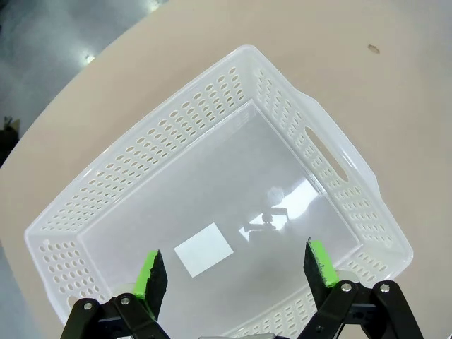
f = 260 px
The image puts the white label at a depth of 242 millimeters.
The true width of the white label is 35 millimeters.
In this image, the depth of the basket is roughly 231 millimeters.
